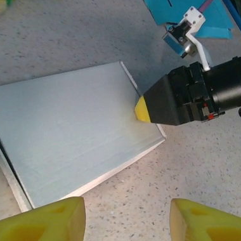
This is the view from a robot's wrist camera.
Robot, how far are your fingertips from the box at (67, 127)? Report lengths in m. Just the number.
0.189
